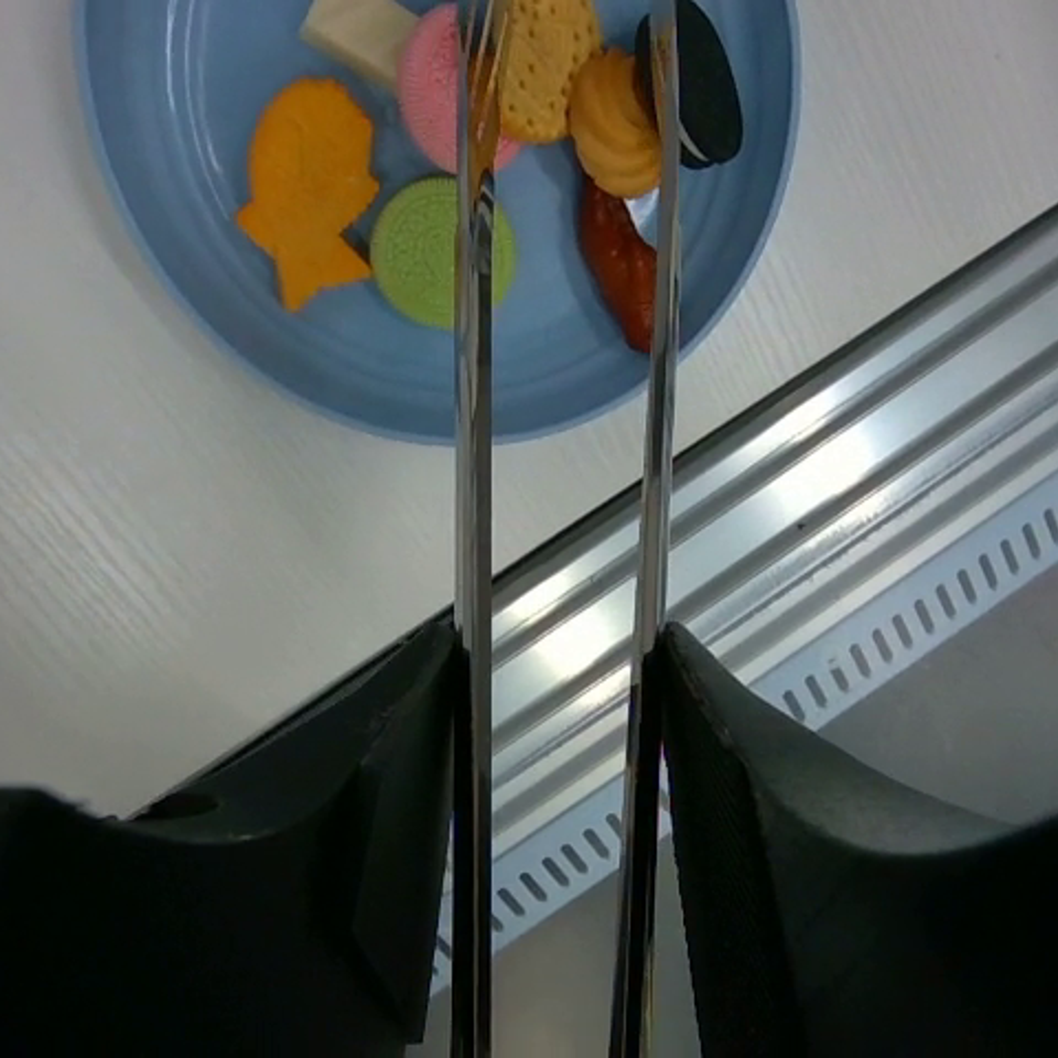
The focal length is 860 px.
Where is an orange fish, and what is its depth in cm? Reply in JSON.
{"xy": [307, 188], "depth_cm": 24.1}
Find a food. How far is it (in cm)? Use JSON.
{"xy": [439, 247], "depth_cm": 26.0}
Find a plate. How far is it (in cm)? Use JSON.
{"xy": [274, 331], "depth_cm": 25.3}
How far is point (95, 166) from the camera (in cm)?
24.3
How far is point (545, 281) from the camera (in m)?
0.28
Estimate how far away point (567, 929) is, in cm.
36.8
